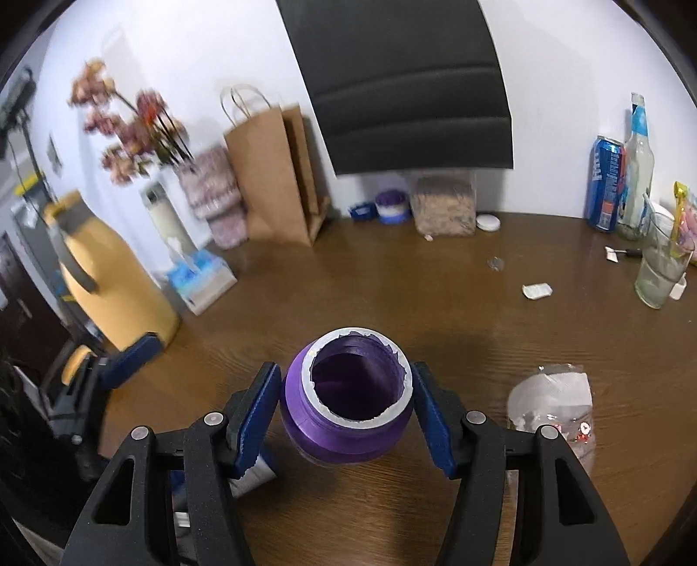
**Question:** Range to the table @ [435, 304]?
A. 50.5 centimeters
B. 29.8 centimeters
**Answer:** B.

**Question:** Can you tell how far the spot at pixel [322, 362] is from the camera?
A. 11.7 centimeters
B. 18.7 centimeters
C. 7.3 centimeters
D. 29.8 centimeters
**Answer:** A.

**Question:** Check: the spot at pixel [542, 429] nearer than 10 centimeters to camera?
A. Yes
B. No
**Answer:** A.

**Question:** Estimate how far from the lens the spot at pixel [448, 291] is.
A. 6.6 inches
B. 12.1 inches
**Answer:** B.

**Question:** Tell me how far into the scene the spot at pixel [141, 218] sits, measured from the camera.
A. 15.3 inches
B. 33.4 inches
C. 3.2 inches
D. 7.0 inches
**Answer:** B.

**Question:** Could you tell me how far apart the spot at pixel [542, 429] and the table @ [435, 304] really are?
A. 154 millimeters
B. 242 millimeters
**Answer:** B.

